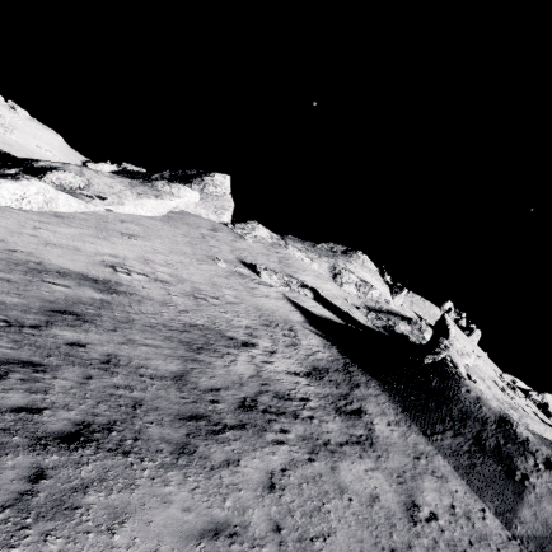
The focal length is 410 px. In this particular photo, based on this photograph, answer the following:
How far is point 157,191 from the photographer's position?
35788mm

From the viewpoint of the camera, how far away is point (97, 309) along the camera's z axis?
1505 cm

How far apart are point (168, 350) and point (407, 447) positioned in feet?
31.3

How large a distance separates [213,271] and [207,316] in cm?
767

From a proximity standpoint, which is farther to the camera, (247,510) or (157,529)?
(247,510)

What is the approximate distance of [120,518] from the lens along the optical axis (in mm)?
6281

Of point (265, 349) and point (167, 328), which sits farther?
point (265, 349)

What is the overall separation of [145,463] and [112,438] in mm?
919

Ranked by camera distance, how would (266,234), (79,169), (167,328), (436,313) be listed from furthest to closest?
(436,313) → (266,234) → (79,169) → (167,328)

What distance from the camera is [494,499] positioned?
42.6 ft

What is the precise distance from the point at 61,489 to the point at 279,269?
31440mm

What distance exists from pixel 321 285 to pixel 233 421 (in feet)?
96.1

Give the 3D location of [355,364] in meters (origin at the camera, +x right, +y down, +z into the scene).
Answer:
(4.64, 5.13, 22.83)

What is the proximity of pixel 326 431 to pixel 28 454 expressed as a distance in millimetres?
8997

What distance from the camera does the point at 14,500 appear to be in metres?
5.88

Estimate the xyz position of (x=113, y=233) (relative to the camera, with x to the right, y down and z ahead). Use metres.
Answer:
(-9.16, -2.37, 24.93)

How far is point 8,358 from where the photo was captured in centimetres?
976

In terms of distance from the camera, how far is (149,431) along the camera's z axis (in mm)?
9161

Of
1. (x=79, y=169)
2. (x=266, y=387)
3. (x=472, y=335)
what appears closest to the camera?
(x=266, y=387)

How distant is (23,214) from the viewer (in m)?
21.4

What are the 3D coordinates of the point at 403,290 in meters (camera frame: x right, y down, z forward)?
(16.37, 1.96, 50.05)

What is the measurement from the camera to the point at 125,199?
31493mm

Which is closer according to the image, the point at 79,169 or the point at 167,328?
the point at 167,328
